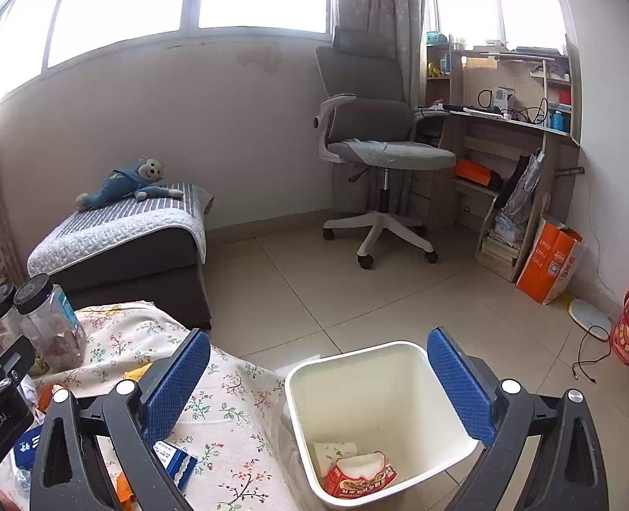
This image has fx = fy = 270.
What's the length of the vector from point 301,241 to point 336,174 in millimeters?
approx. 411 mm

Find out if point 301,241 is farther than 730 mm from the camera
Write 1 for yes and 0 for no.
1

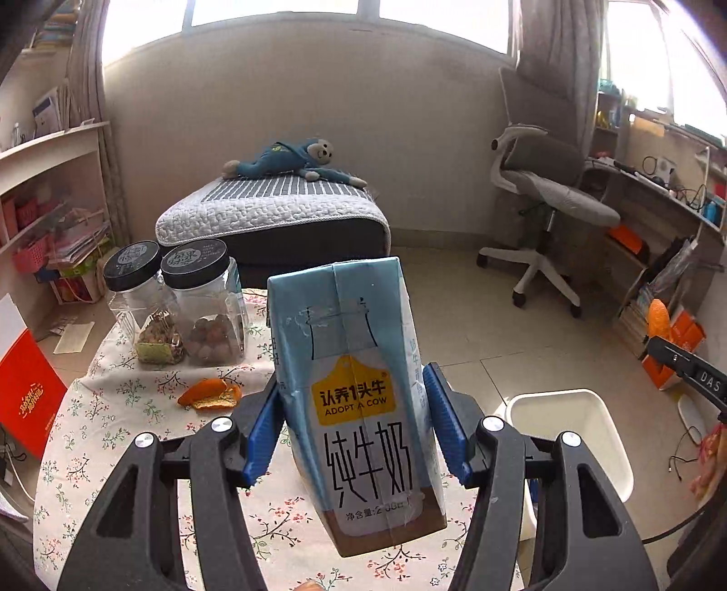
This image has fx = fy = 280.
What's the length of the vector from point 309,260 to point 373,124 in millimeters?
approx. 754 mm

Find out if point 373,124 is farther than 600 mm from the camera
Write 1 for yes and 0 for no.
1

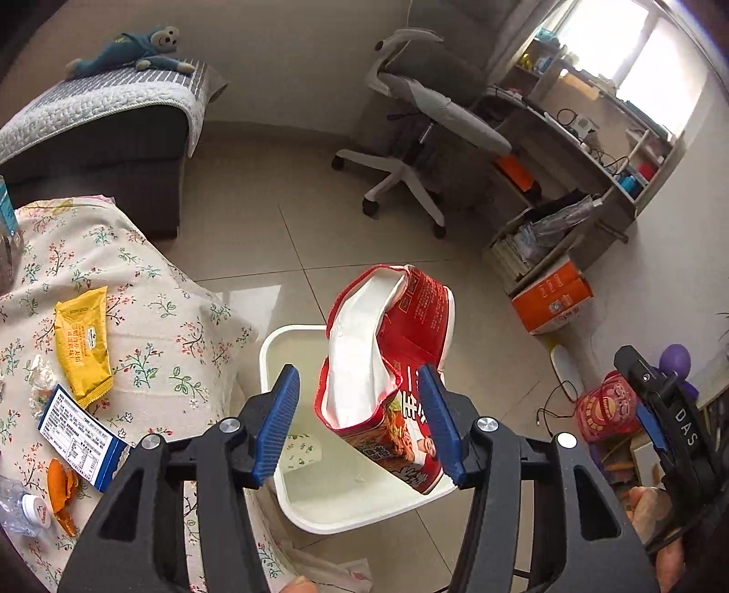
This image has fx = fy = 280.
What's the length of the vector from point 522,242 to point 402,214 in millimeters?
approx. 533 mm

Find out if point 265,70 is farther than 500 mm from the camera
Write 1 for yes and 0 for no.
1

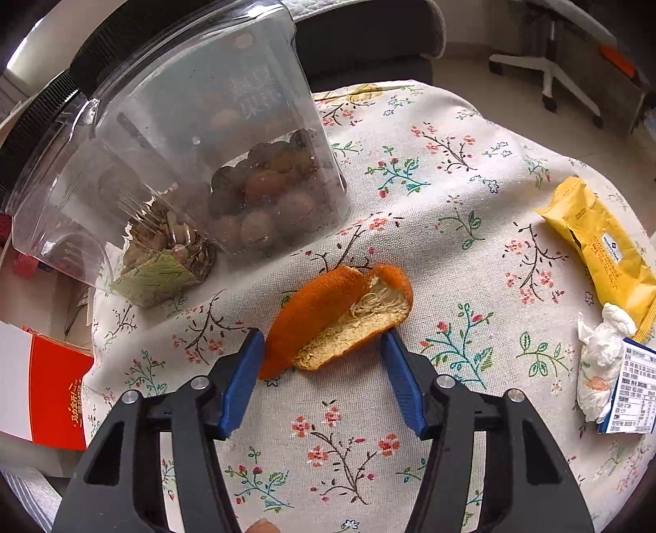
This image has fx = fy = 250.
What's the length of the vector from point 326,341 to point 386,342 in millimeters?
approx. 28 mm

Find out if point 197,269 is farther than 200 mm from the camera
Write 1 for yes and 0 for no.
0

